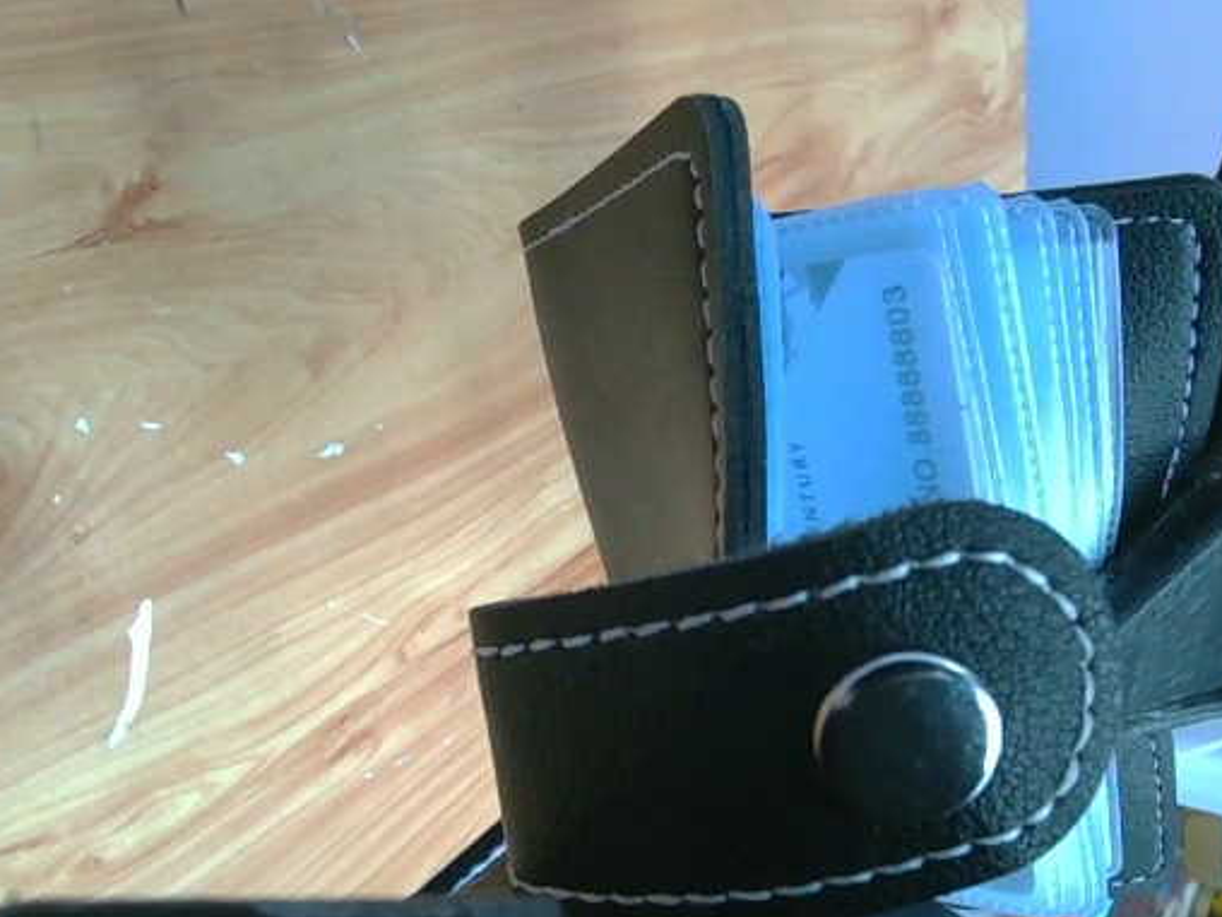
Question: If the dark round snap stud were slid straight up to the top edge of the photo, would it still be in the right half?
Answer: yes

Question: Treated as a south-up map, would the whitish printed credit card at pixel [871, 453] lie to the south of the dark round snap stud?
Answer: yes

